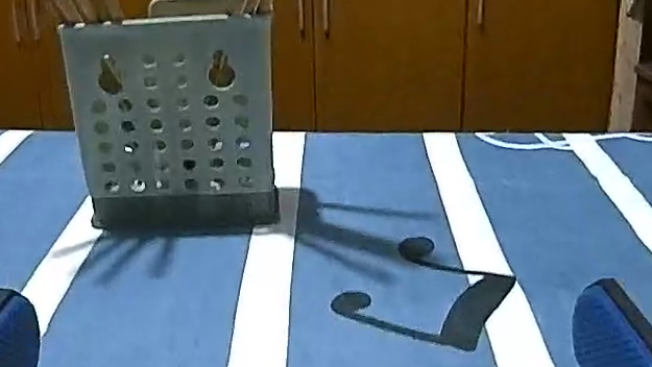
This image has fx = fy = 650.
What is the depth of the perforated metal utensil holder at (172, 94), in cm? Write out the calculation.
Real size ≈ 12.8 cm
Edges: (73, 119), (271, 110)
Size in the image = √((271 − 73)² + (119 − 110)²) = 198 px
Depth = focal length × real size / size in the image = 650 × 12.8 / 198 = 42.0 cm
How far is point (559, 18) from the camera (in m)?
1.541
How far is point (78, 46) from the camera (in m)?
0.374
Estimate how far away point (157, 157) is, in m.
0.409
